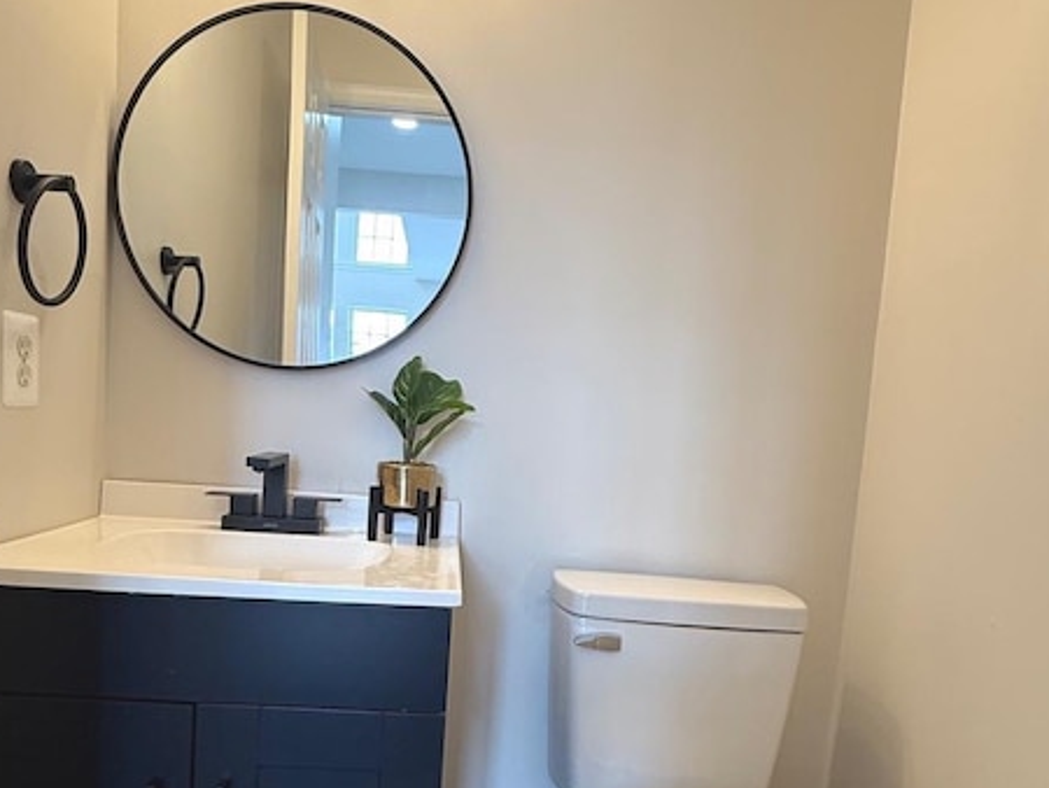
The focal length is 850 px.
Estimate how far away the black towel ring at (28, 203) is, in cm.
115.3
